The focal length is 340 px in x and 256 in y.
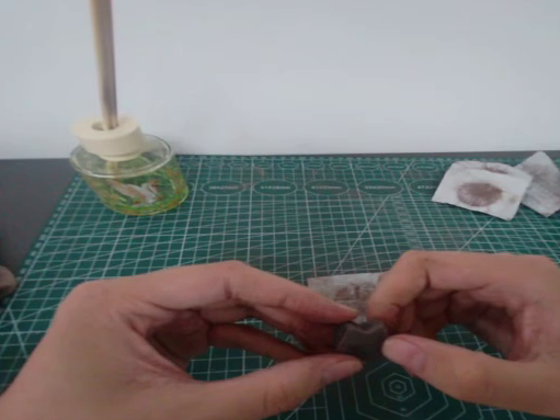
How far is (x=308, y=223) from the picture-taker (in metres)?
0.29

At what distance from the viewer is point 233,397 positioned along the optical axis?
9.7cm

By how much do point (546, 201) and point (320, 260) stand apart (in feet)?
0.74

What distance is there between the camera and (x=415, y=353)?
0.10 meters

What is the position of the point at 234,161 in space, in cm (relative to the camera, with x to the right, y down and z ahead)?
(-4.3, -6.1, 37.1)

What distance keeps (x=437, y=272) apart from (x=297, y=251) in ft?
0.49

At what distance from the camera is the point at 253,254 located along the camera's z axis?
0.872ft

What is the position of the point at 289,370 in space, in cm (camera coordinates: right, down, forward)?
(0.2, 7.2, 10.5)

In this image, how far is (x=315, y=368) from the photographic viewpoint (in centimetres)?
10.5

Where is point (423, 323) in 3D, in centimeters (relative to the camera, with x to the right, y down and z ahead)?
(6.9, 7.2, 14.8)

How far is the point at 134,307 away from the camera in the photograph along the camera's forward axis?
0.374ft

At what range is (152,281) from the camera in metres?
0.12

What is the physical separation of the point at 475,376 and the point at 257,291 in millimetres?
82

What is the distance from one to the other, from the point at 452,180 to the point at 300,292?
10.30 inches

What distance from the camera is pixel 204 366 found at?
0.16m

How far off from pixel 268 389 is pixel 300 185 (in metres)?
0.26

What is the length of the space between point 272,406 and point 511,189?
1.042ft

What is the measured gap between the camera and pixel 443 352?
0.10 m
